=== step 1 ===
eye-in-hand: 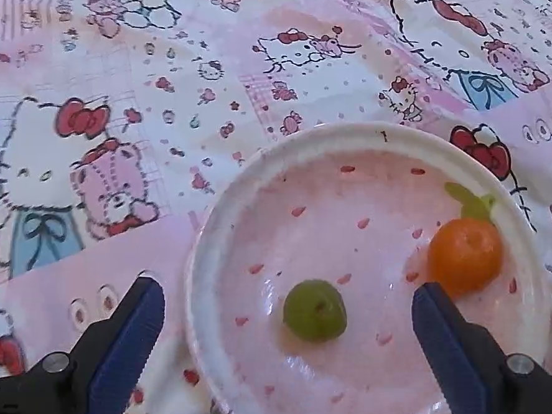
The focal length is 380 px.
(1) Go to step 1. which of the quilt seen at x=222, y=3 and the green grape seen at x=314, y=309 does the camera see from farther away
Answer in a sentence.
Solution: Looking at the quilt seen at x=222, y=3 and the green grape seen at x=314, y=309, the one further back is the quilt.
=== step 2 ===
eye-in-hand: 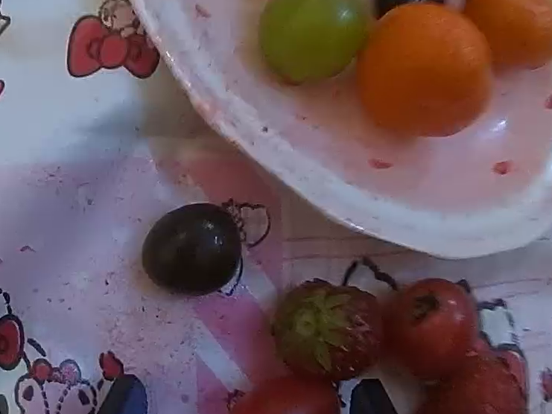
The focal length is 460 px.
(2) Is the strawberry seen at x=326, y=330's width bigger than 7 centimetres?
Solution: no
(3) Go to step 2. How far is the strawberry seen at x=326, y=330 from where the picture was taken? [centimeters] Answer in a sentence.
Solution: The strawberry seen at x=326, y=330 lies at roughly 11.6 centimetres from the camera.
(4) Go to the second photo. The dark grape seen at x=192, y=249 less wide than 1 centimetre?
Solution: no
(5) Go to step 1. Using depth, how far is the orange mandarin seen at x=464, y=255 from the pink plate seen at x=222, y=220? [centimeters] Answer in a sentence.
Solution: From the orange mandarin seen at x=464, y=255 to the pink plate seen at x=222, y=220 it is 12.8 centimetres.
